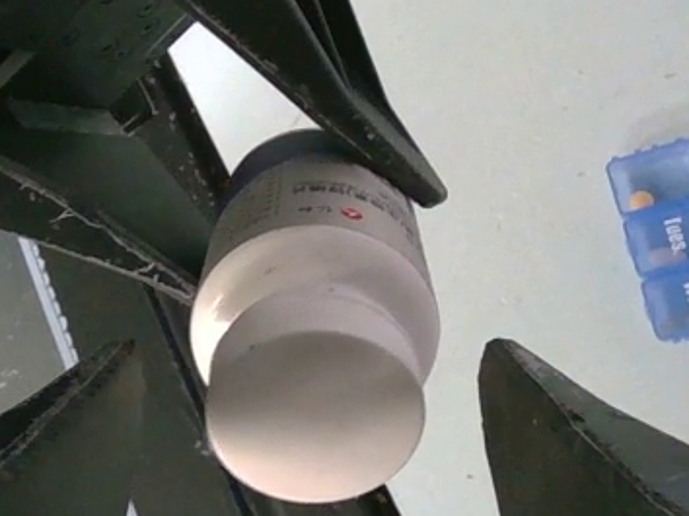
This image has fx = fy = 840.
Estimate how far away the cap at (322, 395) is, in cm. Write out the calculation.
Actual size: about 3.7 cm
Edges: (207, 395), (421, 395)
Size in the image = 421 - 207 = 214 px
Distance from the camera = focal length * actual size / size in the image = 840 * 3.7 / 214 = 14.5 cm
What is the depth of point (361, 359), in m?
0.141
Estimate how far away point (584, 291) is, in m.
0.392
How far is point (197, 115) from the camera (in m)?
0.502
